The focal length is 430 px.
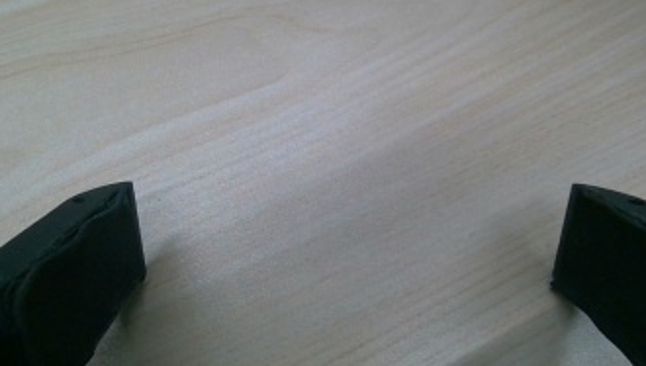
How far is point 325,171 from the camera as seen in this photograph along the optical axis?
106 mm

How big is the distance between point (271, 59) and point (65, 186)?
6.4cm

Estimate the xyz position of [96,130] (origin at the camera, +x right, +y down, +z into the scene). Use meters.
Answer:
(-0.060, -0.014, 0.110)

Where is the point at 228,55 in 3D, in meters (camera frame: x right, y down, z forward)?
(-0.028, -0.037, 0.122)

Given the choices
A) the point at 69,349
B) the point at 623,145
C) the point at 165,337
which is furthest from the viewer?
the point at 623,145

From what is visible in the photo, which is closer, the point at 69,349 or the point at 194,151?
the point at 69,349

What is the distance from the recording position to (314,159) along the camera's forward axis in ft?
0.352

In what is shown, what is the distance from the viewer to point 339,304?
3.63 inches

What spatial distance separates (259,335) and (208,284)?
0.63 inches

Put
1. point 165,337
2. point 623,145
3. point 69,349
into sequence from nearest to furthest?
point 69,349, point 165,337, point 623,145

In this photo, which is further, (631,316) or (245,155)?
(245,155)

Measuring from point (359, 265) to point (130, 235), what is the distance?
0.159ft

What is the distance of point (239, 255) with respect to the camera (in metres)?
0.096

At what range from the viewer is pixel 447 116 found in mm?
114

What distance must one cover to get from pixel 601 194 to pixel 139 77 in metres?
0.114

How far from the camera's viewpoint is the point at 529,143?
0.364 feet

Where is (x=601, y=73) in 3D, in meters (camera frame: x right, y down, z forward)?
(0.079, -0.031, 0.122)

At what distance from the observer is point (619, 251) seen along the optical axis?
72 millimetres

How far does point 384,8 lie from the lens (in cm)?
13.1

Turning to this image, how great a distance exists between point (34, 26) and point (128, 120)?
5.0 cm

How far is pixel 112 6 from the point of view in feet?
0.424

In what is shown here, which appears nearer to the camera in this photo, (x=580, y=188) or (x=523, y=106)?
(x=580, y=188)

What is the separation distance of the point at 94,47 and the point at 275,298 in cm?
9.2
